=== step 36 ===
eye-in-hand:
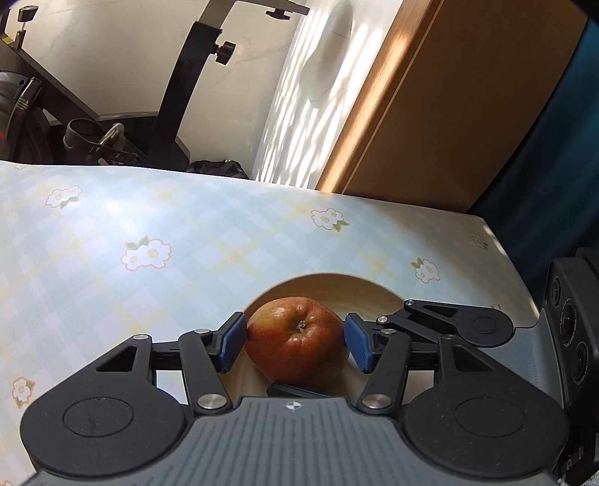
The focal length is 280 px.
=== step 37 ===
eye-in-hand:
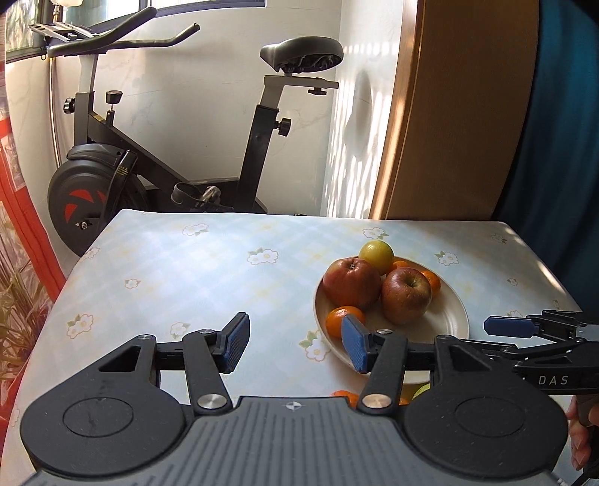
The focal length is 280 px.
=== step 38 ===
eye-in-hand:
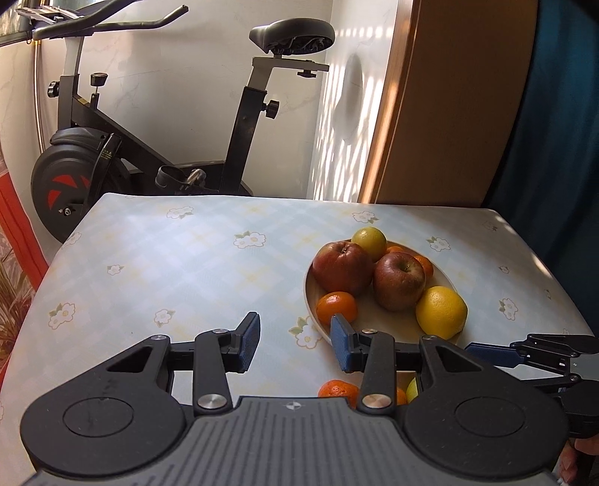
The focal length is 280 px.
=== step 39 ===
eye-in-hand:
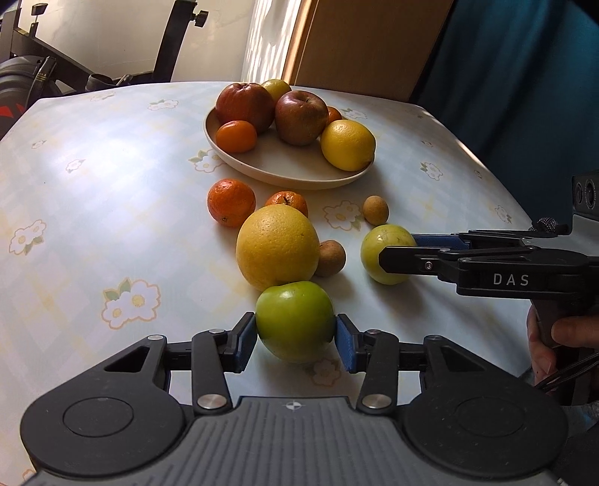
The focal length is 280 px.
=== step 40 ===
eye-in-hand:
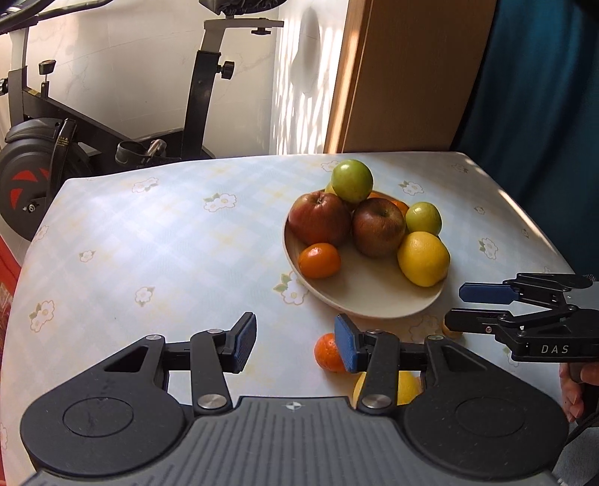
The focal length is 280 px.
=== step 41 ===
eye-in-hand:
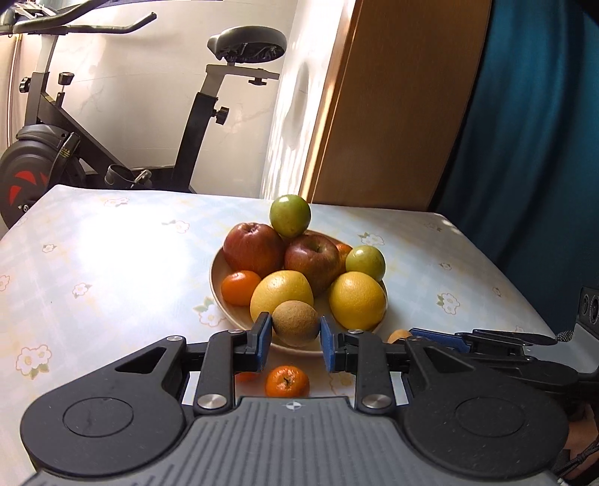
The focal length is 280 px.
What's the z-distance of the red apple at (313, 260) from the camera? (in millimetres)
About 279 mm.
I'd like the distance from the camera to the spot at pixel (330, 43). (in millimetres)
About 451 mm.
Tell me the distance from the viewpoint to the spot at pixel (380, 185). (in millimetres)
About 570 mm.
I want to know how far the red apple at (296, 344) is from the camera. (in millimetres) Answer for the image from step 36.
About 139 mm.
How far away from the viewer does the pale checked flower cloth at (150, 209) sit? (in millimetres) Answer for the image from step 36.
About 249 mm.
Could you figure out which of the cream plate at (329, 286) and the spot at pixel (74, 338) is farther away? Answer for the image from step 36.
The cream plate at (329, 286).
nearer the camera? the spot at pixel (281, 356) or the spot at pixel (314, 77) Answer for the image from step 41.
The spot at pixel (281, 356).
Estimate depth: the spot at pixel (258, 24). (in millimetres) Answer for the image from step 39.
About 682 mm.
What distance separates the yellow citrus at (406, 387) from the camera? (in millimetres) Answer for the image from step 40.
About 173 mm.
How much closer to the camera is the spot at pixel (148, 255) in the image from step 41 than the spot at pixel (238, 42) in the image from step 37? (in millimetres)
439 mm.
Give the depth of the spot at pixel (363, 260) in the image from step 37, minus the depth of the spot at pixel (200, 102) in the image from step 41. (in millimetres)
-304 mm.
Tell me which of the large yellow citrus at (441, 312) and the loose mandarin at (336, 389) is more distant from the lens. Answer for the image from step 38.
The large yellow citrus.
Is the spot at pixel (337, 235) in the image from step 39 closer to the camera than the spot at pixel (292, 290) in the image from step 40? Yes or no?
Yes.
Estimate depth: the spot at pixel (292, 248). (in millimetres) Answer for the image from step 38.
About 381 mm.
